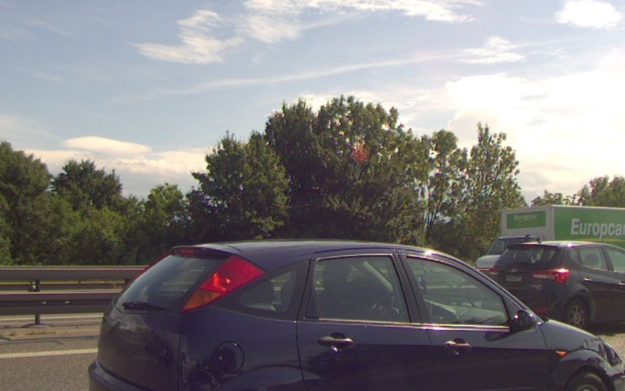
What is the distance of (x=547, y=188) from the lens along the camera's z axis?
73349 mm

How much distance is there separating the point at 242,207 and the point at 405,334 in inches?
1351

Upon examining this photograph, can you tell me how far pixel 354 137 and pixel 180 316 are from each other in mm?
47690

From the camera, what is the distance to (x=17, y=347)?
335 inches

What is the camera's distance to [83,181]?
2777 inches

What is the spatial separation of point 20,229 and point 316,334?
54.9 meters

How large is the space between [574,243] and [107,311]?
27.5 m

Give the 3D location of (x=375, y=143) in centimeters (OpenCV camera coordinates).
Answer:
(418, -329, 4689)

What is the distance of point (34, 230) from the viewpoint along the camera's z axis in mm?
55779

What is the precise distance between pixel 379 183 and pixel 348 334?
41.7m

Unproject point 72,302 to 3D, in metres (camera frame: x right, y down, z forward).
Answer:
(-1.28, 0.54, 3.59)

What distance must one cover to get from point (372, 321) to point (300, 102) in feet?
141

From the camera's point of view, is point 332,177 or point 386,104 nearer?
point 332,177

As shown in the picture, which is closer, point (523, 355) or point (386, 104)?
point (523, 355)

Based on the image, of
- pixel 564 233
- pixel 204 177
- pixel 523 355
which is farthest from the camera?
pixel 204 177

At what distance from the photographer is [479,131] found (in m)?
52.8

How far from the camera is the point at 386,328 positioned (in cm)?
416

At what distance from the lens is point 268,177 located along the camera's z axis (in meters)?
40.9

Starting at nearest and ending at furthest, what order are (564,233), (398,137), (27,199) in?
(564,233) → (398,137) → (27,199)

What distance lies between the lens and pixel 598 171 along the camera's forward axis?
226ft

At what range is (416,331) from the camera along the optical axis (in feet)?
14.0

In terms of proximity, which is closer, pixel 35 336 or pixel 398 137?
pixel 35 336

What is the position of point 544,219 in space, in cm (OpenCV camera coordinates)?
(967, 98, 2950)
